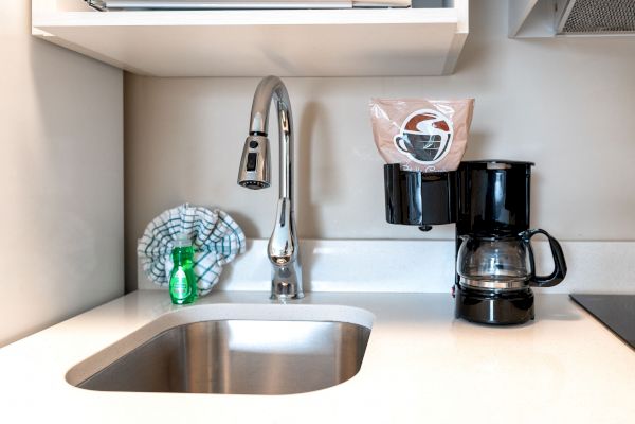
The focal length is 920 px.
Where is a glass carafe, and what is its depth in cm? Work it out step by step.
Location: (506, 262)
Edges: (456, 261), (565, 263)
Size in the image = √((565 - 456)² + (263 - 261)²) = 109 px
Physical size ≈ 17.3 cm
Distance from the camera = focal length · physical size / size in the image = 920 · 17.3 / 109 = 146.0 cm
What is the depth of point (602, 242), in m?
1.621
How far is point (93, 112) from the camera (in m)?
1.562
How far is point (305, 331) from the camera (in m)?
1.540
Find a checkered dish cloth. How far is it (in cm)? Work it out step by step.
Location: (203, 239)
Edges: (137, 251), (243, 236)
Size in the image = √((243 - 137)² + (251 - 236)²) = 107 px
Physical size ≈ 19.0 cm
Distance from the camera = focal length · physical size / size in the image = 920 · 19.0 / 107 = 163.4 cm
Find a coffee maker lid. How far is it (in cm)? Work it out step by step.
Location: (495, 163)
Edges: (460, 162), (534, 163)
Size in the image = √((534 - 460)² + (163 - 162)²) = 74 px
Physical size ≈ 11.6 cm
Distance from the camera = focal length · physical size / size in the image = 920 · 11.6 / 74 = 144.2 cm
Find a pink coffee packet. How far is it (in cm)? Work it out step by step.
Location: (421, 131)
Edges: (373, 128), (467, 135)
Size in the image = √((467 - 373)² + (135 - 128)²) = 94 px
Physical size ≈ 14.7 cm
Distance from the camera = focal length · physical size / size in the image = 920 · 14.7 / 94 = 143.9 cm
